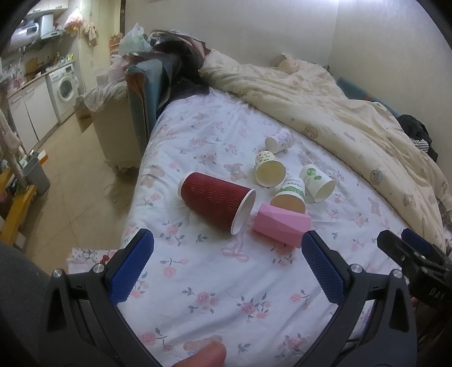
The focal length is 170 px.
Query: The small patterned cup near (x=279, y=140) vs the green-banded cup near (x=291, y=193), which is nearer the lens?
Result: green-banded cup
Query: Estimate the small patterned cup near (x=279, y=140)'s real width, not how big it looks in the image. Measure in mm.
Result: 56
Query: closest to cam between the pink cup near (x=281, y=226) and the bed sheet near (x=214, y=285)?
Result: bed sheet
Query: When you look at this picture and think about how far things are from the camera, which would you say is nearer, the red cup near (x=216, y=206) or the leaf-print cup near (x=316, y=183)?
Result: red cup
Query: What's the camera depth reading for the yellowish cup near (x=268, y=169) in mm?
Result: 376
